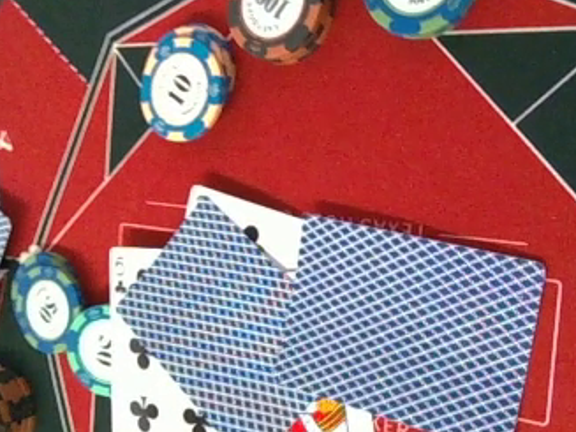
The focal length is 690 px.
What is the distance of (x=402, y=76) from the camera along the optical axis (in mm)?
233

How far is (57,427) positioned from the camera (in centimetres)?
32.4

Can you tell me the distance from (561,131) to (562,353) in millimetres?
68

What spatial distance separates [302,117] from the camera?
254 millimetres

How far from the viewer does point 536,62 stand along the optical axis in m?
0.210

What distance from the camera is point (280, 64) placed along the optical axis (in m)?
0.256

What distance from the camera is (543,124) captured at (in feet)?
0.685

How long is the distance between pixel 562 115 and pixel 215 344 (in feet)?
0.491

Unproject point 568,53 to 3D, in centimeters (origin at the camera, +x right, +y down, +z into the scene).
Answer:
(8.5, -4.9, 20.5)

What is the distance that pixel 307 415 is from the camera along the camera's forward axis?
0.249 m

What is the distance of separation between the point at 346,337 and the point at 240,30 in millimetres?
117

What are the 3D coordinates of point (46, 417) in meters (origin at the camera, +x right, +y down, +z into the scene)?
(-0.114, 0.095, 0.328)

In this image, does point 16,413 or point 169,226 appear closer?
point 169,226

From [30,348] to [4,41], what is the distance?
5.93 inches

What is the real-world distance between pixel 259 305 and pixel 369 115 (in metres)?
0.081

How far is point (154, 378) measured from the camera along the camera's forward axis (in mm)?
284

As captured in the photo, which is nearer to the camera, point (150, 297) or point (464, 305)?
point (464, 305)

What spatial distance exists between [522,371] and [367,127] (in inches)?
3.77

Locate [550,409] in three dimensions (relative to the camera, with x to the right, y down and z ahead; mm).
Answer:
(81, 60, 208)

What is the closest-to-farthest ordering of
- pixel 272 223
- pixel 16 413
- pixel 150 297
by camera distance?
1. pixel 272 223
2. pixel 150 297
3. pixel 16 413

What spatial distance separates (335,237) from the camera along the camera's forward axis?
24.2 cm

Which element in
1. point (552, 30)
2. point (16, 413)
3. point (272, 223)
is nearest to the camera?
point (552, 30)

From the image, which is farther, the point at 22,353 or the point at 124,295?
the point at 22,353
